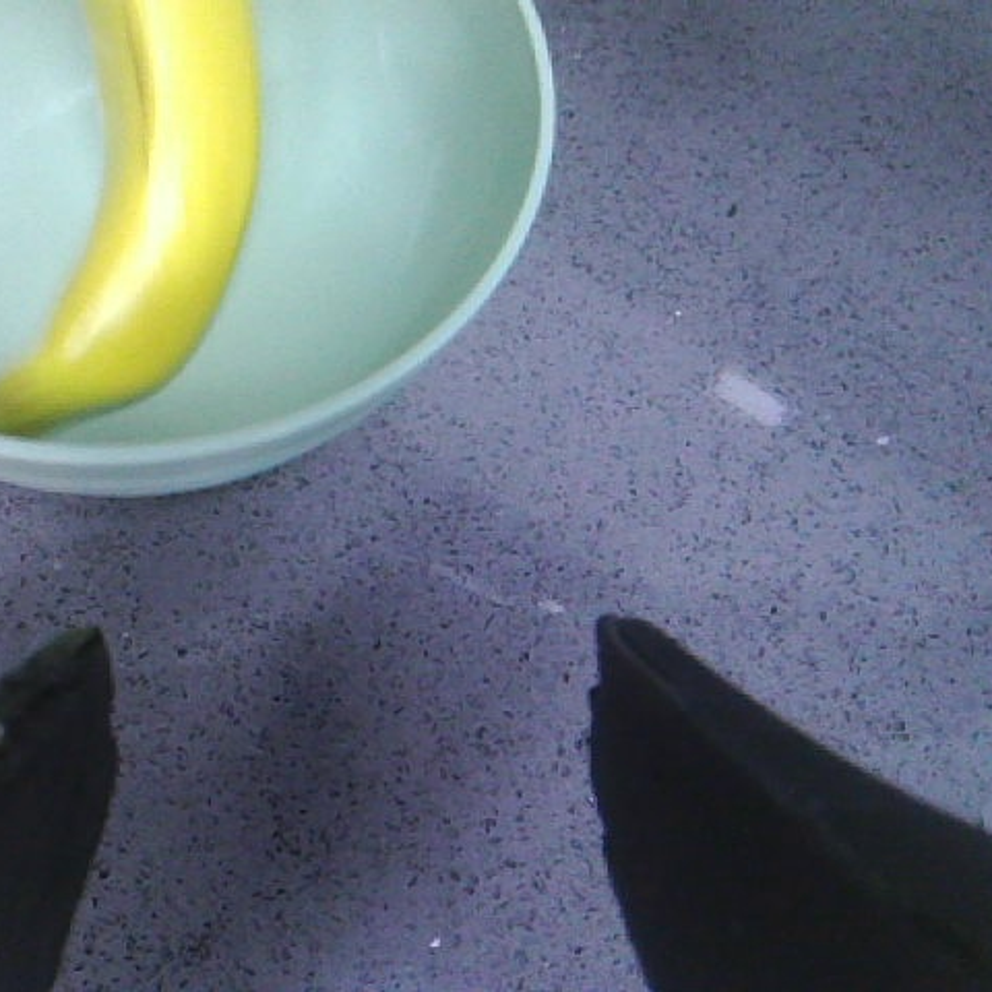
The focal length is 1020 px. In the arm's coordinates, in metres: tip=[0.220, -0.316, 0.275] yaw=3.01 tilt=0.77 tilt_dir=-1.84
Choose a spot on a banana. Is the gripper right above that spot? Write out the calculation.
Banana: pixel (156, 230)
Spot straight below the gripper: (246, 824)
Gap right in the picture: about -0.034 m
Gap up in the picture: about 0.132 m
Picture right, in the arm's axes = (cos(yaw), sin(yaw)) = (cos(3.01), sin(3.01)) = (-0.991, 0.131)
Picture up, in the arm's axes = (-sin(yaw), cos(yaw)) = (-0.131, -0.991)
Move = gap right * picture right + gap up * picture up = -0.034 * (-0.991, 0.131) + 0.132 * (-0.131, -0.991) = (0.016, -0.135) m
New position = tip + move = (0.220, -0.316) + (0.016, -0.135) = (0.236, -0.451) m
Length of the move = sqrt(0.016^2 + (-0.135)^2) = 0.136 m
Lined up (within 0.02 m)? 0.136 >= 0.02, so no
